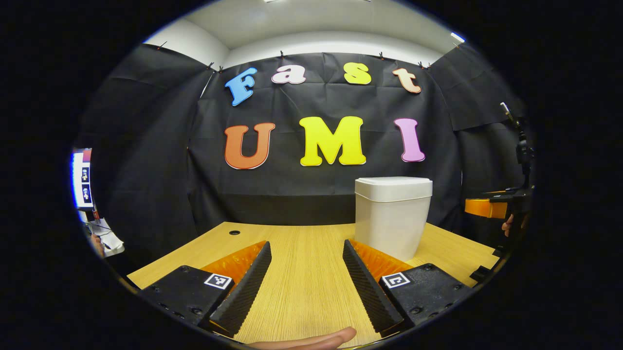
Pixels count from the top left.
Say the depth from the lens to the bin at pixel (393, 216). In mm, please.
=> The bin at pixel (393, 216) sits about 304 millimetres away.
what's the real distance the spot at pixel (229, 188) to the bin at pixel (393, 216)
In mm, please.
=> About 737 millimetres apart.
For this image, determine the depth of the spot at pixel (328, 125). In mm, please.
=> I'd say 758 millimetres.
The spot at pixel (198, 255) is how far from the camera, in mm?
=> Around 349 millimetres.
